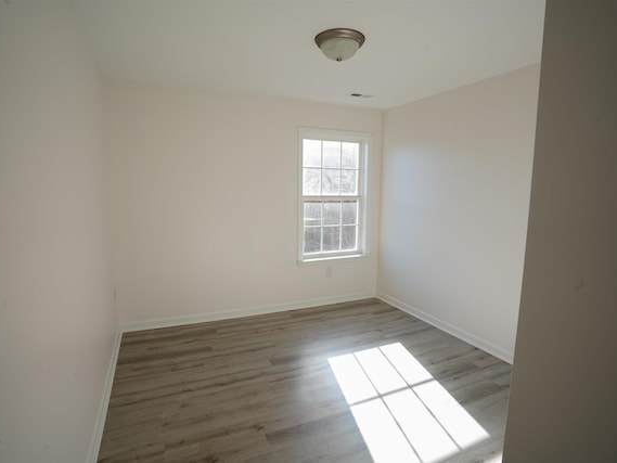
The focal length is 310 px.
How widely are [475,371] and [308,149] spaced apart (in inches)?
110

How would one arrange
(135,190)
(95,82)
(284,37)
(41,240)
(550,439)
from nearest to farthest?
(550,439), (41,240), (284,37), (95,82), (135,190)

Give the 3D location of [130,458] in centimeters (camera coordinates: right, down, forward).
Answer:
(-98, 124, 169)

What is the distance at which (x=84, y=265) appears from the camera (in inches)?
68.4

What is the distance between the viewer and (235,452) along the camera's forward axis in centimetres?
174

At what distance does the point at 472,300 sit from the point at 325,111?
2.61 metres

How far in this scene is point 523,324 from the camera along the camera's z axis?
80 cm

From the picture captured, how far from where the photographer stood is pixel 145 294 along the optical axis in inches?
125

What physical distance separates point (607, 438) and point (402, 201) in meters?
3.32

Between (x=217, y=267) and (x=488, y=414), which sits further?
(x=217, y=267)

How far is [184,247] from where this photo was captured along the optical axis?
3265 millimetres

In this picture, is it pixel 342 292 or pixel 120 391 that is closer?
pixel 120 391

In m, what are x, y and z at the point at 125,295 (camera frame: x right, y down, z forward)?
(-1.86, 0.65, 3.11)

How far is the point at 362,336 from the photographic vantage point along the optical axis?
316 cm

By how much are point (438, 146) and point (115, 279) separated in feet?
11.7

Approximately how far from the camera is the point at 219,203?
11.0 ft

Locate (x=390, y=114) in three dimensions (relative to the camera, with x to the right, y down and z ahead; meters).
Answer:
(1.03, -1.47, 3.92)

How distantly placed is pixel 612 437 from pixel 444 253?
2840 mm

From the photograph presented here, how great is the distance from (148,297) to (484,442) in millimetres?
3067

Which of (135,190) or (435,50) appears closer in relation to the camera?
(435,50)

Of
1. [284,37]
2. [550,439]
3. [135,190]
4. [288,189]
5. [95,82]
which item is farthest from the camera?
[288,189]

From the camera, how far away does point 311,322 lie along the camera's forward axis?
347cm

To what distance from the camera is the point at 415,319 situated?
3632 millimetres
